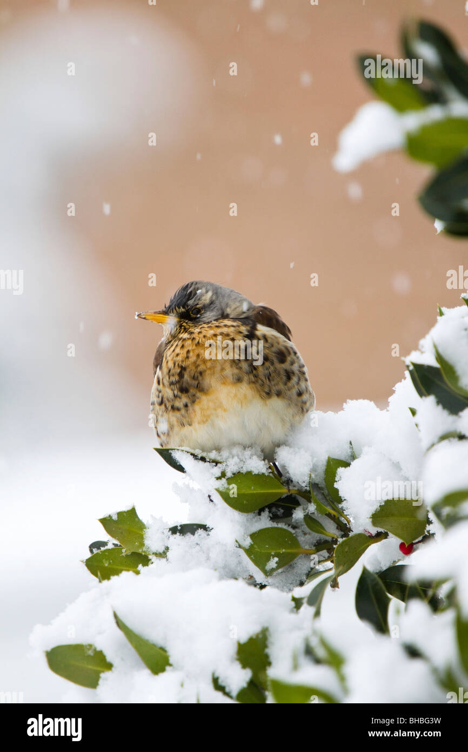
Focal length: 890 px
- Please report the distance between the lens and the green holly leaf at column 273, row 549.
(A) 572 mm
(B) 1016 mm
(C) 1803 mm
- A
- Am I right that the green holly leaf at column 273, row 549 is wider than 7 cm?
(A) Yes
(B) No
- B
